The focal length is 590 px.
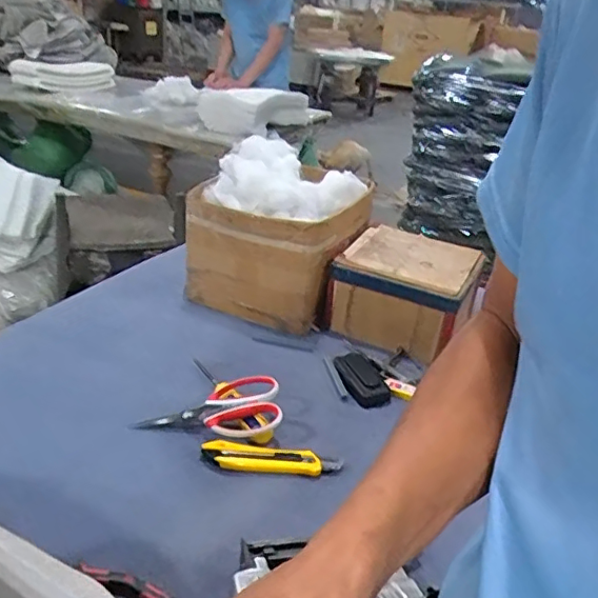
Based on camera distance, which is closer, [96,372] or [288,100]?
[96,372]

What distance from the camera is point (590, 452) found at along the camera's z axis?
25.2cm

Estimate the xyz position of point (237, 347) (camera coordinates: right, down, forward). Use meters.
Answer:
(-0.096, 0.077, 0.924)

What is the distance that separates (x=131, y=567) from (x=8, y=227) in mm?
2132

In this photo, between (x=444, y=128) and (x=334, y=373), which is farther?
(x=444, y=128)

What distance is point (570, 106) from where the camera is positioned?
10.08 inches

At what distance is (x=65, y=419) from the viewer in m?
0.716

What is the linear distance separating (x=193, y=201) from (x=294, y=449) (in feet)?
1.520

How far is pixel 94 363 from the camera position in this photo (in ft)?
2.747

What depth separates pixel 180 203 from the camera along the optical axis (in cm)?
212.6

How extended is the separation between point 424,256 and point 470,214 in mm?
1294

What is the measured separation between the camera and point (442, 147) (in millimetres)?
2249

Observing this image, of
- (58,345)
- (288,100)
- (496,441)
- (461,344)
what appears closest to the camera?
(496,441)

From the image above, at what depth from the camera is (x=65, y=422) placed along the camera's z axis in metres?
0.712

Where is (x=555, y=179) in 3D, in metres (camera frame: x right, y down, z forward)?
(0.115, -0.054, 0.265)

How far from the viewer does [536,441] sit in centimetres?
30.0

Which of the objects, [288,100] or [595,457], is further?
[288,100]

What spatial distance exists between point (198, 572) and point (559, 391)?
412 mm

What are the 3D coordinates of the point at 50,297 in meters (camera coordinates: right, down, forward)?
(-1.017, -0.006, 2.413)

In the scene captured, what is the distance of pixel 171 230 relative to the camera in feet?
7.365

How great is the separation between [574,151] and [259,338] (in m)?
0.728

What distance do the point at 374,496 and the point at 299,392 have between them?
0.536m

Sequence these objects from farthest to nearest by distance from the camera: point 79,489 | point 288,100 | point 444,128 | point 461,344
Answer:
point 288,100 > point 444,128 > point 79,489 > point 461,344
